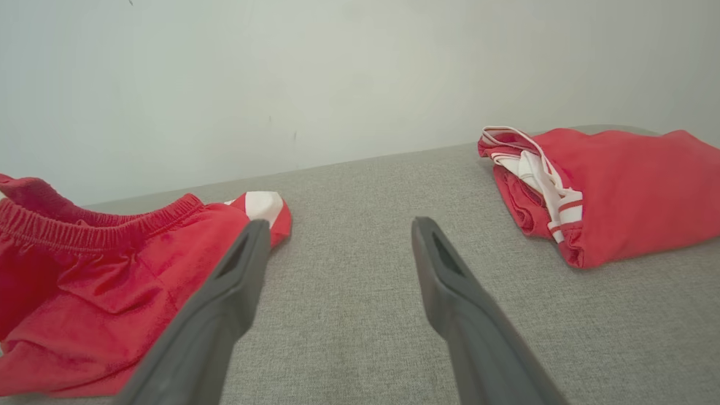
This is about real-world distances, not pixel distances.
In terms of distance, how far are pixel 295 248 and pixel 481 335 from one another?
23.7 centimetres

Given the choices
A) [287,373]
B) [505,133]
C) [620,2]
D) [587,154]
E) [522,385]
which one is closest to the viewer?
[522,385]

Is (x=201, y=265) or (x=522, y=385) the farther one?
(x=201, y=265)

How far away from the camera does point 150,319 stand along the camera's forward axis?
0.214 m

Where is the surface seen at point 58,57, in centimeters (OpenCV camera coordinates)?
(-48.2, -23.3, 55.8)

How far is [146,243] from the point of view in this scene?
0.268 m

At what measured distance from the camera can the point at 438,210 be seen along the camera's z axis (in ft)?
1.024

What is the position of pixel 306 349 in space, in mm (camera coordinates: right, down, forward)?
(-32, 88, 211)

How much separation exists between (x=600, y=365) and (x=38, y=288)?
0.338m

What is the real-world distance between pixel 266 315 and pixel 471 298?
0.187m

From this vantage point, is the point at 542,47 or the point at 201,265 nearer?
the point at 201,265

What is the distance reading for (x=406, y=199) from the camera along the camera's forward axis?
336 mm

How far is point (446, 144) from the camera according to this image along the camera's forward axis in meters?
0.617

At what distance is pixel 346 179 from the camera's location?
406 mm

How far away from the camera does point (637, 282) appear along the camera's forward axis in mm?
219

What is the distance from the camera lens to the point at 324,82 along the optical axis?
57.6cm

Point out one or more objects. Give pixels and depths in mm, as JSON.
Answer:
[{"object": "crumpled garment", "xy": [75, 286], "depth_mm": 230}]

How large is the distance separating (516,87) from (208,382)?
61.9 centimetres
